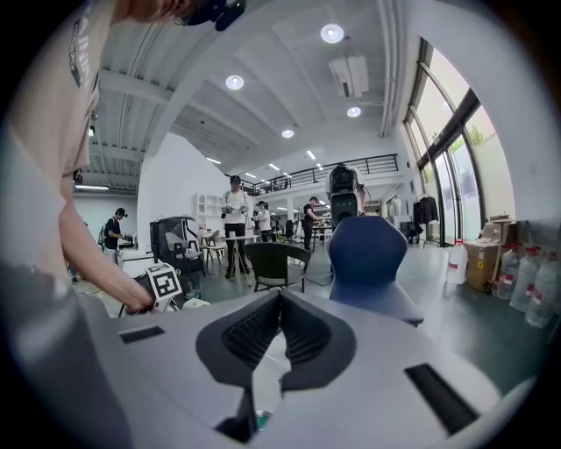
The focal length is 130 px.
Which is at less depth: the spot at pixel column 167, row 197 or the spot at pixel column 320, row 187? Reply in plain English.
Of the spot at pixel column 320, row 187 and the spot at pixel column 167, row 197, the one nearer the lens is the spot at pixel column 167, row 197.

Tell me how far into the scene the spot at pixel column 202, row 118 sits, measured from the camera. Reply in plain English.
The distance between the lens and the spot at pixel column 202, row 118 is 4.58 m.

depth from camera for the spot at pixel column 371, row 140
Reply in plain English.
The camera sees the spot at pixel column 371, row 140 at a depth of 4.96 m.

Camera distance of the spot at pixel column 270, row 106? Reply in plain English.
The distance from the camera to the spot at pixel column 270, row 106 is 4.78 m.

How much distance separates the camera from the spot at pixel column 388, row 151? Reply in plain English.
The spot at pixel column 388, row 151 lies at roughly 4.63 m from the camera.

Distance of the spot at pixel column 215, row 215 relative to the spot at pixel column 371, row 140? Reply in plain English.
The spot at pixel column 215, row 215 lies at a distance from the spot at pixel column 371, row 140 of about 7.49 m.

